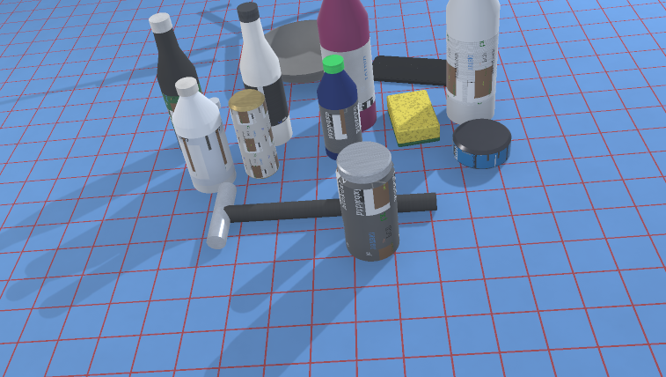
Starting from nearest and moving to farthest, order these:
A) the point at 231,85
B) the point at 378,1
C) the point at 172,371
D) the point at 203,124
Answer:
the point at 172,371
the point at 203,124
the point at 231,85
the point at 378,1

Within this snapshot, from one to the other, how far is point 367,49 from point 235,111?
22.2 centimetres

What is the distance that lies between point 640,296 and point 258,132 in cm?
54.0

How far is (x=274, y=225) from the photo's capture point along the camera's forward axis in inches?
37.67

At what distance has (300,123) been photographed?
1131 millimetres

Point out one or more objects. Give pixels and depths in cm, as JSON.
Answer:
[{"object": "bottle", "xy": [263, 71], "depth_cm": 100.1}, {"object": "hammer", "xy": [289, 210], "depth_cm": 94.4}, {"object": "phone", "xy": [410, 70], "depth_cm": 119.7}, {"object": "jar", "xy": [368, 200], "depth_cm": 80.5}]

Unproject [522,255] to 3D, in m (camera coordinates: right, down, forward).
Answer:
(0.240, 0.084, 0.865)

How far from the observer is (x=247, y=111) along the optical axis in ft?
3.107

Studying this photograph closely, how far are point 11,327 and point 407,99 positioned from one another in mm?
665

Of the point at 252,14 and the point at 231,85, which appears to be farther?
the point at 231,85

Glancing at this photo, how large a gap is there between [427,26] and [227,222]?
619mm

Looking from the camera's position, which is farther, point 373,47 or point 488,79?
point 373,47

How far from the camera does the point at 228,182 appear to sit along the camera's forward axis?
99.7 cm

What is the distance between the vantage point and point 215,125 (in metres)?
0.959

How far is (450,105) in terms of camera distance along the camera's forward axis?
1.074m

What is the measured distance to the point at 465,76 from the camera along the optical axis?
39.96 inches

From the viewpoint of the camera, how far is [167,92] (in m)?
1.023

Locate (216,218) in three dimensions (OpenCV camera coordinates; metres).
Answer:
(-0.162, 0.042, 0.941)
